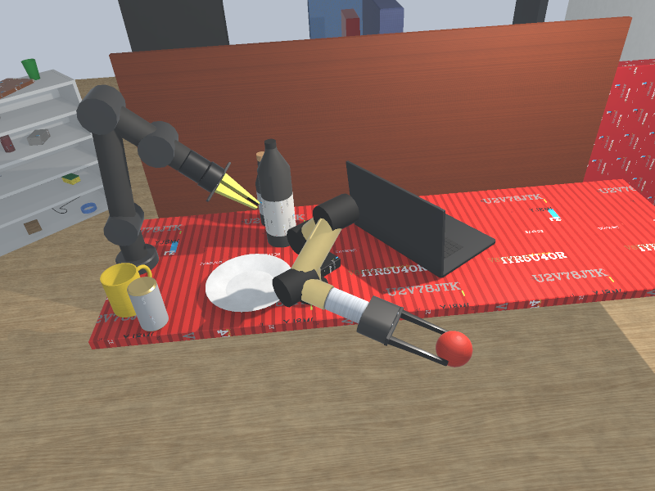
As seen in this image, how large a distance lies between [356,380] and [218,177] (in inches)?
42.87

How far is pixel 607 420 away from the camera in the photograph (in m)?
1.766

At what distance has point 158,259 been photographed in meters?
1.382

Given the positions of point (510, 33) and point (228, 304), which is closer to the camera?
point (228, 304)

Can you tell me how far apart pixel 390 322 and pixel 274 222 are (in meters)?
0.580

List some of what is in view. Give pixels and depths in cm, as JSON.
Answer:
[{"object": "plate", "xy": [245, 282], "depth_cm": 128.8}, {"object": "can", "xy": [147, 304], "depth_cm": 111.4}, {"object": "bottle", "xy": [276, 195], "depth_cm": 130.6}, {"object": "laptop", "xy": [413, 224], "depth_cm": 124.5}]

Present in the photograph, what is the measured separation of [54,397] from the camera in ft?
6.439

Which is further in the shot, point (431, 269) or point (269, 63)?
point (269, 63)

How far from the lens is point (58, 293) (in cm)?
247.4

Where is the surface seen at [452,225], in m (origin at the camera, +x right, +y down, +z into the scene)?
(0.367, -0.059, 1.438)

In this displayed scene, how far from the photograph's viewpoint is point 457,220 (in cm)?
145.7

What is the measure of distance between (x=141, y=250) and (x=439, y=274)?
2.631ft

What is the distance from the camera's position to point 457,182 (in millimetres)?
1836

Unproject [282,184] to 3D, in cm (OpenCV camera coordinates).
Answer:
(-11.8, -16.2, 129.5)

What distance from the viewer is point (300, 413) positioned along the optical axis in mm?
1848

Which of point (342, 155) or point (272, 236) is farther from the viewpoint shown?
point (342, 155)

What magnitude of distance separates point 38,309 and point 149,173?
3.873 feet

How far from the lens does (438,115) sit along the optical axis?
1.670 m
